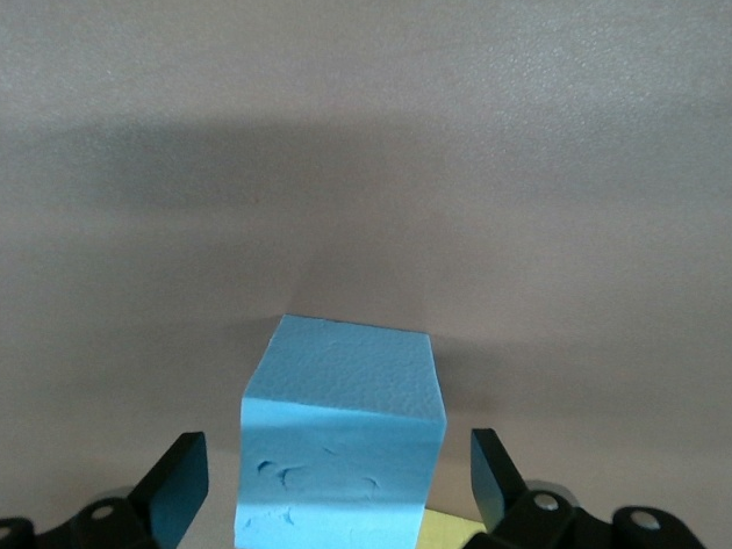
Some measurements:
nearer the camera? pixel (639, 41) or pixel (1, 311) Pixel (639, 41).
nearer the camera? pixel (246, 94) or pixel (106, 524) Pixel (106, 524).
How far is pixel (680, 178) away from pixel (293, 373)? ~0.153 metres.
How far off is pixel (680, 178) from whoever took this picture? ~0.159 metres.
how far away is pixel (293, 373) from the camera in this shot ~0.146 metres.
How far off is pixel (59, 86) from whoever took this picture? ~0.156 metres.
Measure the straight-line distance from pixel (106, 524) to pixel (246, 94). ~0.131 metres.
